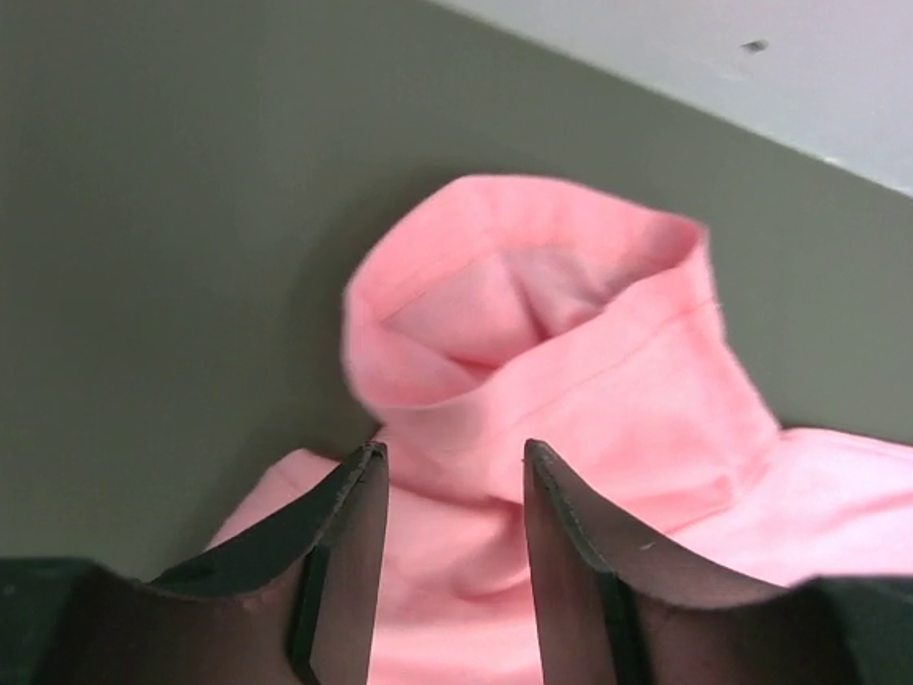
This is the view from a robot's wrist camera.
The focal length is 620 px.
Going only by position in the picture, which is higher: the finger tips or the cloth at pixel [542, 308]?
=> the cloth at pixel [542, 308]
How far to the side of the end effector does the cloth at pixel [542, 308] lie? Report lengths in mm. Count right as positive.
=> 27
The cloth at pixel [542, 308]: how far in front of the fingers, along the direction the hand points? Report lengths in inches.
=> 2
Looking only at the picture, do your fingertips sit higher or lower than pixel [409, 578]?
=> higher
